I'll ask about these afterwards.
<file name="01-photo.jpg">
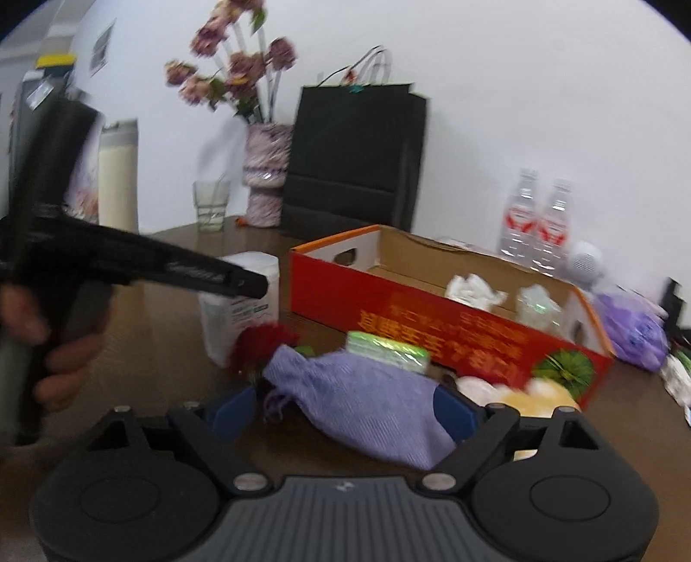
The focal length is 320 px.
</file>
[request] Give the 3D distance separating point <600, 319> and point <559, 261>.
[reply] 15.5 cm
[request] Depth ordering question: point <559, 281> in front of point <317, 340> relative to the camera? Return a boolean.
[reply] false
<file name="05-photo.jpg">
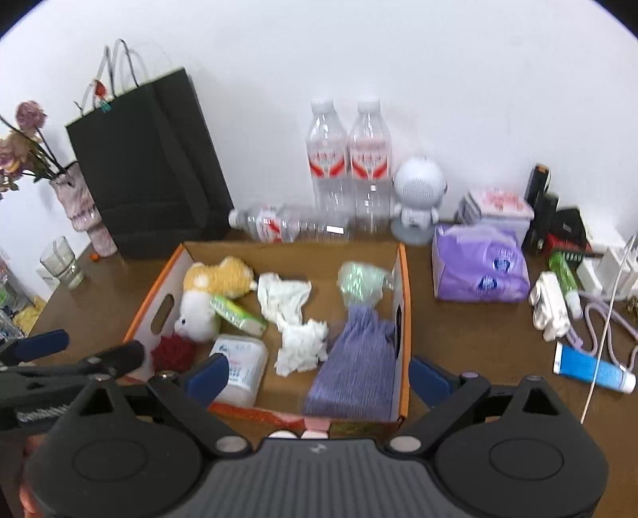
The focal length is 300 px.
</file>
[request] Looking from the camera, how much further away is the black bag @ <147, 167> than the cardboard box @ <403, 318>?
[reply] Around 8.1 cm, I think.
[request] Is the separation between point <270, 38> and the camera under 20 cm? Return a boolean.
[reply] false
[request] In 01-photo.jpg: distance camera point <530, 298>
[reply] It's roughly 35.7 cm from the lens.
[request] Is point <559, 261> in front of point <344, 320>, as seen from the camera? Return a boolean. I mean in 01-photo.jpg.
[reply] false
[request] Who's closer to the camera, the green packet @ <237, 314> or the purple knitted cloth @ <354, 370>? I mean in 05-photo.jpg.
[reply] It looks like the purple knitted cloth is nearer.
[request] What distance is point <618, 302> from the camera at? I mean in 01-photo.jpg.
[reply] Its depth is about 35.8 cm.
